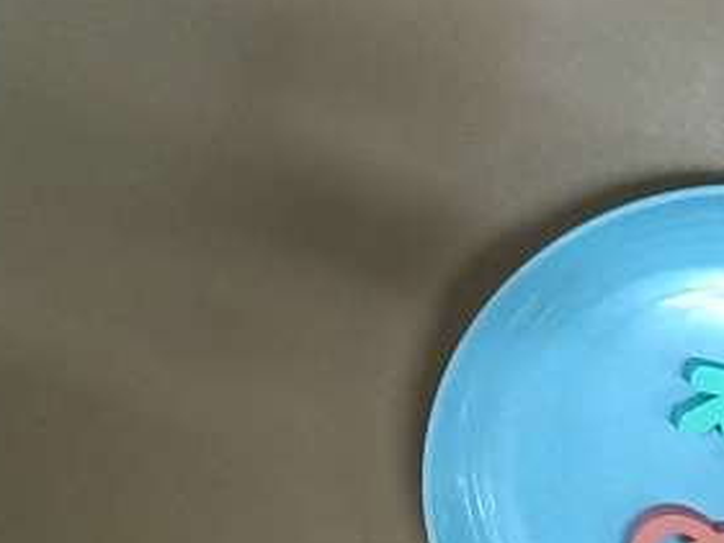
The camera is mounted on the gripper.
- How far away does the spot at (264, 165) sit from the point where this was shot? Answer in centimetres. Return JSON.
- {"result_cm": 33.8}
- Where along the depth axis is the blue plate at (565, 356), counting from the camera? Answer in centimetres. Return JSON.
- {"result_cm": 32.8}
